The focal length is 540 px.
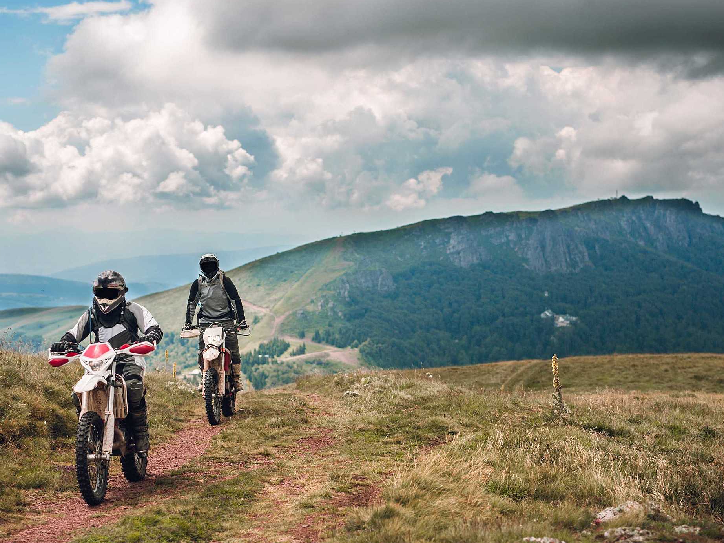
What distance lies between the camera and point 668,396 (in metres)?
24.0

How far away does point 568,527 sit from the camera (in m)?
5.48

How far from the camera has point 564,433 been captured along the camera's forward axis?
1057 cm

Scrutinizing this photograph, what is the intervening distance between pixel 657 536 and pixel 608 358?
80.5 meters

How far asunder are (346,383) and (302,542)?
512 inches

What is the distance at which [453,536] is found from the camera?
501cm

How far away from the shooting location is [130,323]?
788 centimetres

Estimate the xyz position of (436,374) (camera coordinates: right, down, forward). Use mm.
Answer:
(8857, 12321, 64270)

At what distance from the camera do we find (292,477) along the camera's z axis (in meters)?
8.18

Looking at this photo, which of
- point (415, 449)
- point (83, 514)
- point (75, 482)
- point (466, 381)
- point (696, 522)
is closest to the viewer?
point (696, 522)

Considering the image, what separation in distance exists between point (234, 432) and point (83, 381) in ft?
16.4

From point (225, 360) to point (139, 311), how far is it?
5069 millimetres

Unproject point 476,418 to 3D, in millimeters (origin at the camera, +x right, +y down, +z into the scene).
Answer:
(2650, 3436, 12529)

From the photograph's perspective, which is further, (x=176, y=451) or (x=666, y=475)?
(x=176, y=451)

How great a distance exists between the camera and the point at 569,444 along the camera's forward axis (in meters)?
9.33

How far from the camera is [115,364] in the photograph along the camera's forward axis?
757 cm

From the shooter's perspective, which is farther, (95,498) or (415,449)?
(415,449)

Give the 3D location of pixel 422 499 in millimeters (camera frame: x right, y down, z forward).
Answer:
(716, 2716, 6375)

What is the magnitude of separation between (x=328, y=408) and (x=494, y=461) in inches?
284

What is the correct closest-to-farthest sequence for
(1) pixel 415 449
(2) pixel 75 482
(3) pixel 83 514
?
(3) pixel 83 514
(2) pixel 75 482
(1) pixel 415 449

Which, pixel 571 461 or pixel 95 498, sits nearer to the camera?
pixel 95 498

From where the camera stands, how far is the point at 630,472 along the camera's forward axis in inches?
322

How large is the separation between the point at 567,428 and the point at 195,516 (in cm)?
796
